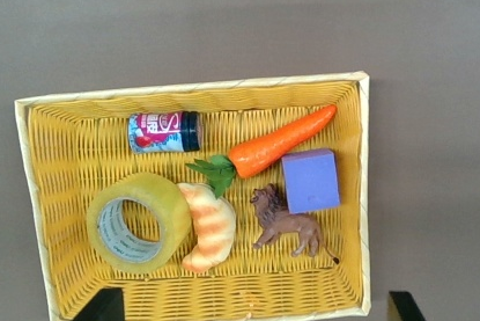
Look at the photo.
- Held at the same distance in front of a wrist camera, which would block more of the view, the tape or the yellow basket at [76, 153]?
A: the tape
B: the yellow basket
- B
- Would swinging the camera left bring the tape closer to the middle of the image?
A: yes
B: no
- A
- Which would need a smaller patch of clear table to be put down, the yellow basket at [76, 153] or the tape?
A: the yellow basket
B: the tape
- B
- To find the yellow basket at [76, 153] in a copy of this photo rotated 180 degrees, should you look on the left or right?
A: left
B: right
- B
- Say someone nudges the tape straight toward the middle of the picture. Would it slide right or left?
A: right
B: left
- A
